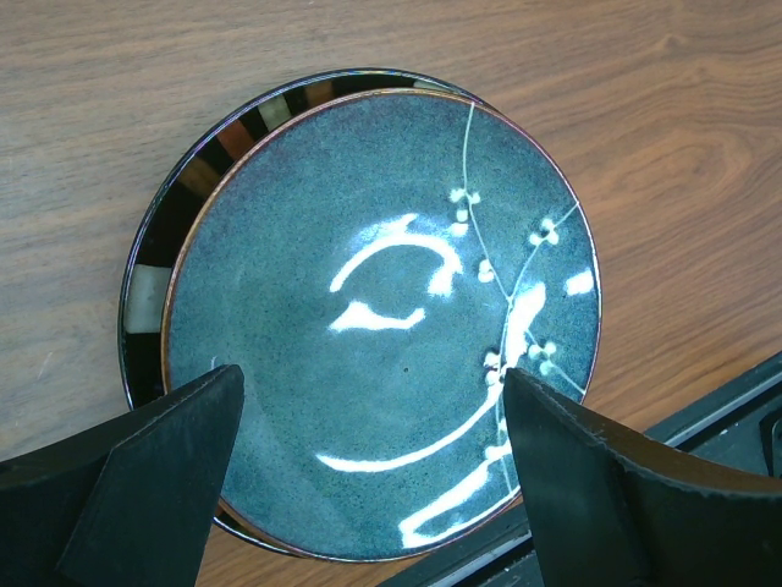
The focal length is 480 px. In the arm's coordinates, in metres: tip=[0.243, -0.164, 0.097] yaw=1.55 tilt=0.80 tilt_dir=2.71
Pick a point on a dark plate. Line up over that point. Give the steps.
Dark plate: pixel (392, 253)
Going straight down, the gripper lands at: (319, 335)
Error right in the picture ≈ 0.034 m
Error up in the picture ≈ 0.036 m
Picture right, in the arm's axes = (cos(yaw), sin(yaw)) = (cos(1.55), sin(1.55)) = (0.021, 1.000)
Picture up, in the arm's axes = (-sin(yaw), cos(yaw)) = (-1.000, 0.021)
Move = error right * picture right + error up * picture up = 0.034 * (0.021, 1.000) + 0.036 * (-1.000, 0.021) = (-0.035, 0.035) m
Target = tip + move = (0.243, -0.164) + (-0.035, 0.035) = (0.208, -0.129) m
Distance to move = sqrt((-0.035)^2 + 0.035^2) = 0.049 m
Lined up already (within 0.02 m)? 0.049 >= 0.02, so no
